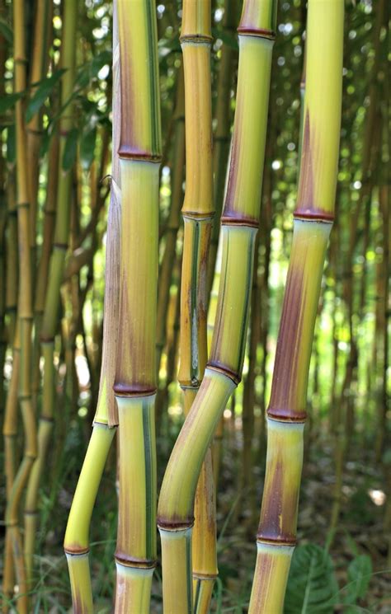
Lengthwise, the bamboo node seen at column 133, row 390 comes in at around 36 mm.
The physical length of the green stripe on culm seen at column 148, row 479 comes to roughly 138 mm.
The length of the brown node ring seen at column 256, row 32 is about 32 mm.
